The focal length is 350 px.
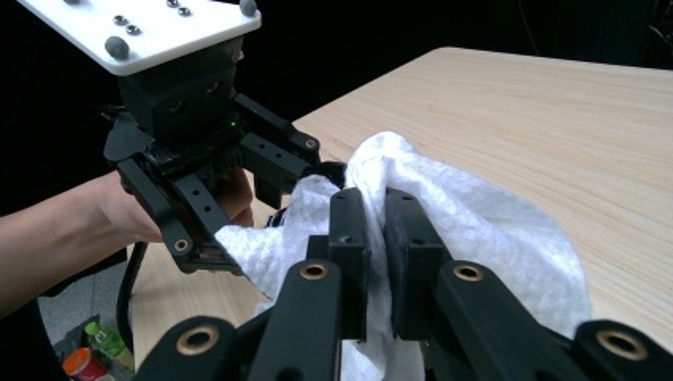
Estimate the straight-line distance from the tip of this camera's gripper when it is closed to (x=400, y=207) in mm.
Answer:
23

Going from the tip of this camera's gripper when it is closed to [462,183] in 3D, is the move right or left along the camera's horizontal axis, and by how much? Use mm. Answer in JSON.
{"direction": "right", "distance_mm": 38}

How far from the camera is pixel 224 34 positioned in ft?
0.426

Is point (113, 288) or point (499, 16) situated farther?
point (113, 288)

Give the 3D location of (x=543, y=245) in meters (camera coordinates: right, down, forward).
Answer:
(0.066, 0.017, 0.109)

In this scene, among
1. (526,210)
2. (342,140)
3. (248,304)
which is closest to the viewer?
(526,210)

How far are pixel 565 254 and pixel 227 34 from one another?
0.139 metres

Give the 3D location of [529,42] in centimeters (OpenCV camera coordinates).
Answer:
(73.9, -56.7, 131.0)

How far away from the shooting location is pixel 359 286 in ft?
0.245

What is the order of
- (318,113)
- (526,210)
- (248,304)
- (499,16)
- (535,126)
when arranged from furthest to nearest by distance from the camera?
1. (499,16)
2. (318,113)
3. (535,126)
4. (248,304)
5. (526,210)

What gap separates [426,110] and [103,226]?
15.22 inches

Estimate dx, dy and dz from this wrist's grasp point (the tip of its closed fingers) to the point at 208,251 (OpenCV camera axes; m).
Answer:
(-0.065, 0.020, 0.038)

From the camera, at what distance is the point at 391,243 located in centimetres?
8.7

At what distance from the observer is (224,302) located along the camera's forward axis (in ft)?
0.966

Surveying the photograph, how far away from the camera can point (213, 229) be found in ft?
0.488

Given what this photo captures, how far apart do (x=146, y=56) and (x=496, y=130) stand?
14.21 inches

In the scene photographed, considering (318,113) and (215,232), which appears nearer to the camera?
(215,232)

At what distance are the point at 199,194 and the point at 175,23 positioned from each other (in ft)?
0.231

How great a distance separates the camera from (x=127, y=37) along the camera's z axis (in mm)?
120

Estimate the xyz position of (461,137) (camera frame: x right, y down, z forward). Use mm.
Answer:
(142, -60, 391)

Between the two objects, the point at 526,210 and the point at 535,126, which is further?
the point at 535,126

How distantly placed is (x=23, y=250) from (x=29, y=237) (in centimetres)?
1.1

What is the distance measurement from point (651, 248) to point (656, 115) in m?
0.180

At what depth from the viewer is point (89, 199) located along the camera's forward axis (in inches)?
9.24

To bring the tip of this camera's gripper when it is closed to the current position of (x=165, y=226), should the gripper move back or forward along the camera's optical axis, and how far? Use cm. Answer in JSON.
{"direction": "forward", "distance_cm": 3.3}

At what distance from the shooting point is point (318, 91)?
0.894 metres

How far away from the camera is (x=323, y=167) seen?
0.565ft
